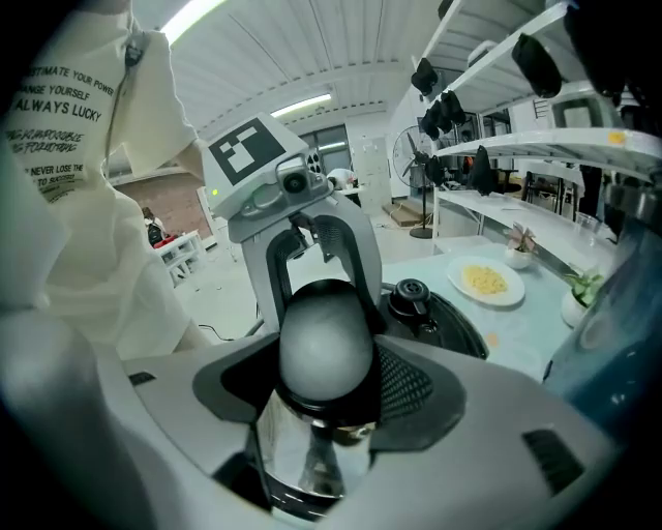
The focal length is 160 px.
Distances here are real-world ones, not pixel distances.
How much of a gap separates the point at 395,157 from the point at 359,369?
437.5 cm

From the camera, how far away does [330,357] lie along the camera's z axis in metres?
0.073

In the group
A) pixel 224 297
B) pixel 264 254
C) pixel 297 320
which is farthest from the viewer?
pixel 224 297

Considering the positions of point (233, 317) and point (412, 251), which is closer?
point (233, 317)

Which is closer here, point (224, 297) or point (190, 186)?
point (224, 297)

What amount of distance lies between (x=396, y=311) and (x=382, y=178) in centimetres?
430.8

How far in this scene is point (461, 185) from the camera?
11.269ft

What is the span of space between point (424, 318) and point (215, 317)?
1.843 m

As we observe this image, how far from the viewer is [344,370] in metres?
0.068

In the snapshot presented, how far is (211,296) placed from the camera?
1734 mm

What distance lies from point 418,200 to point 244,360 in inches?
169.39

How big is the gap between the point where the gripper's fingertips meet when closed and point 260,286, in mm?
59

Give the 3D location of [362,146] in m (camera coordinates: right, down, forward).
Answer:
(0.862, -2.844, 3.354)

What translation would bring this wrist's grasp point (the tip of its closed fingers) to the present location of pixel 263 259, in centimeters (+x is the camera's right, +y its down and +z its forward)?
(-4.7, -5.4, 1.8)

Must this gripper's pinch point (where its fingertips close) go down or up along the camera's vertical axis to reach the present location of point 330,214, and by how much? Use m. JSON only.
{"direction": "up", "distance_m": 0.092}

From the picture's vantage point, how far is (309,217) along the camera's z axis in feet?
0.440

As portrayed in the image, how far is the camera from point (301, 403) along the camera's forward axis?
0.062 m

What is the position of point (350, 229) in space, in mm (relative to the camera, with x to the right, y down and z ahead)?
(19, -26, 129)

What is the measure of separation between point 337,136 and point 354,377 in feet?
16.559

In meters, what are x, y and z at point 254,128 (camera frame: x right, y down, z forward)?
(-0.064, -0.115, 0.105)

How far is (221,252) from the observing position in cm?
358.0

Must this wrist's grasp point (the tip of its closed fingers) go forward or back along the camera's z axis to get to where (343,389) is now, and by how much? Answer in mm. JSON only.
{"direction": "back", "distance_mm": 45}

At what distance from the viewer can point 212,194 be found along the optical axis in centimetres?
10.4

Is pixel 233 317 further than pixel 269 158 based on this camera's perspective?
Yes

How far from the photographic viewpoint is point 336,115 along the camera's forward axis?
3325 millimetres

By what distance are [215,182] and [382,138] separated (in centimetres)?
451.7

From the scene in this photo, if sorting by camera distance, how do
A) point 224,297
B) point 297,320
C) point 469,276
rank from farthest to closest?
1. point 224,297
2. point 469,276
3. point 297,320
